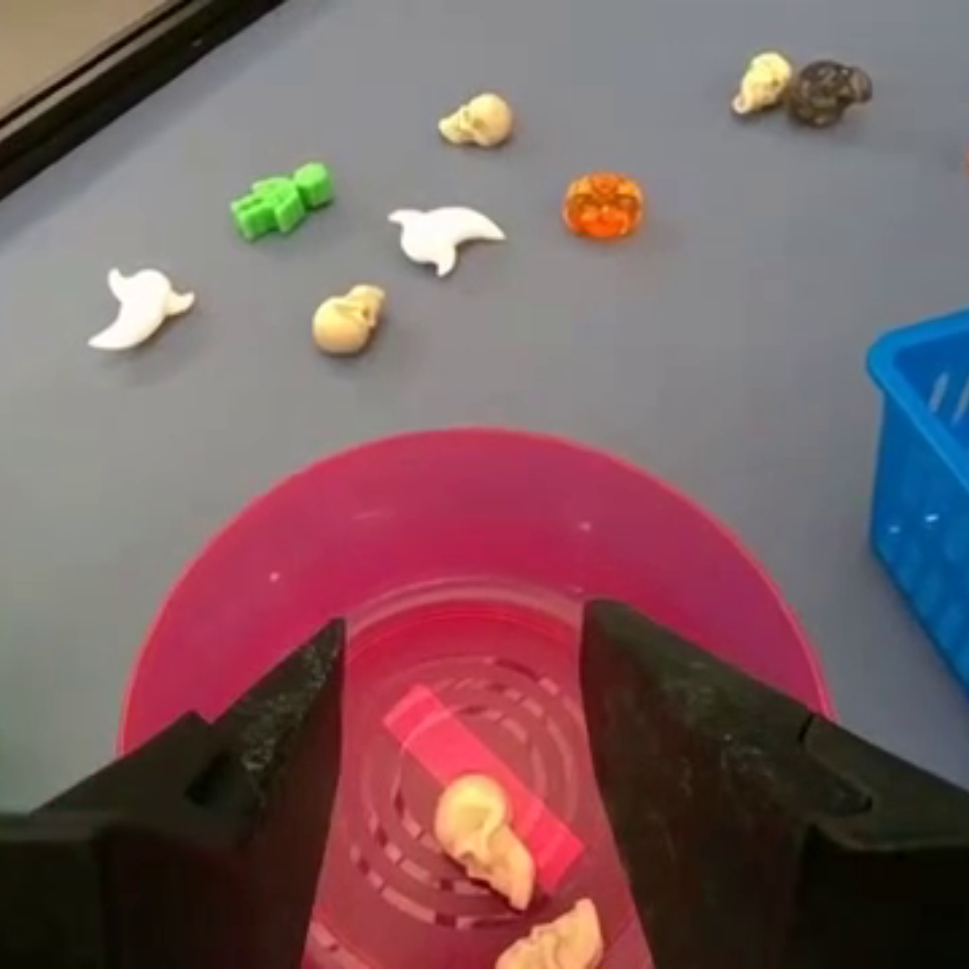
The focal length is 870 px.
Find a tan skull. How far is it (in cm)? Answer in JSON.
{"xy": [477, 838], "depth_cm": 16.4}
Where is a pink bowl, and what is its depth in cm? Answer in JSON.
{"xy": [442, 536], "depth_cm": 19.3}
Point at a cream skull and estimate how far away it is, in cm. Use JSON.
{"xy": [477, 125], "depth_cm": 29.9}
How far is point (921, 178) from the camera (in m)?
0.265
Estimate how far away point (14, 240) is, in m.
0.314
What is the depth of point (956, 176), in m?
0.264
